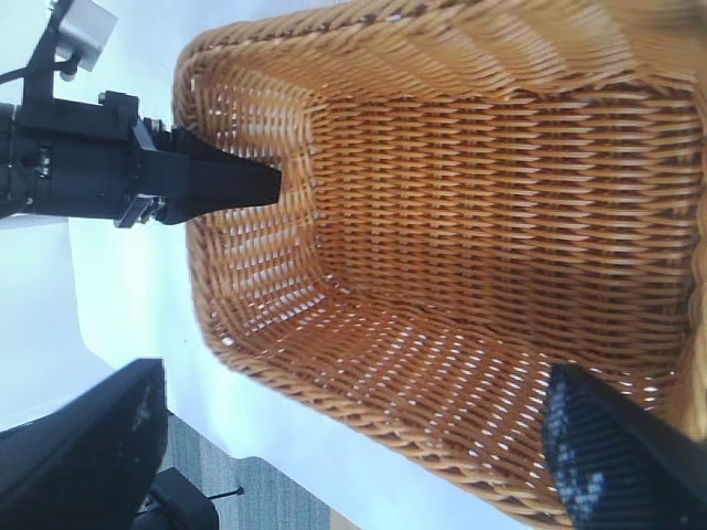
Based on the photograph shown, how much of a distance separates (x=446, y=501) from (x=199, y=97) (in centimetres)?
28.2

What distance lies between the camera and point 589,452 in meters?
0.103

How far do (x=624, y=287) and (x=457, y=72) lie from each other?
0.393ft

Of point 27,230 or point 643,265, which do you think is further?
point 27,230

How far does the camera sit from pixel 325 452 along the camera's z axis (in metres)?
0.430

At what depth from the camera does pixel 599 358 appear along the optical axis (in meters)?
0.262

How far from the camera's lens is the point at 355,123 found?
13.18 inches

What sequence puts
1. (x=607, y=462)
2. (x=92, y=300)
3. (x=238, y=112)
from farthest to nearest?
1. (x=92, y=300)
2. (x=238, y=112)
3. (x=607, y=462)

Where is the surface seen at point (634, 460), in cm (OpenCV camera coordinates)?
(4.3, 3.2, 8.9)

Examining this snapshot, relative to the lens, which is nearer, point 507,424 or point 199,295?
point 507,424

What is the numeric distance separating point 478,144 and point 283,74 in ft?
0.363

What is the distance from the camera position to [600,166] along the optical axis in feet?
0.822

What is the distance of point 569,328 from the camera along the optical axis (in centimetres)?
27.0

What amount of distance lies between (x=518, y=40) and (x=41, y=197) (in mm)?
216

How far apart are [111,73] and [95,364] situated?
1.635ft

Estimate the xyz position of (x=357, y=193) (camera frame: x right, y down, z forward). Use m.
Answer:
(0.000, -0.036, 0.343)

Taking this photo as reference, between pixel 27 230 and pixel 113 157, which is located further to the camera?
pixel 27 230

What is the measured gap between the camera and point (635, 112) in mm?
237

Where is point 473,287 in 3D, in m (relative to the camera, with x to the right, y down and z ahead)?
(0.062, 0.019, 0.301)

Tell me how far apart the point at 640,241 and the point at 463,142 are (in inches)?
3.84

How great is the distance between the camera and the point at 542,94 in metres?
0.259

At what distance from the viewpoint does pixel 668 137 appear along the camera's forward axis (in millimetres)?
230

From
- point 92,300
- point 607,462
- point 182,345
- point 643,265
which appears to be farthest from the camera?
point 92,300
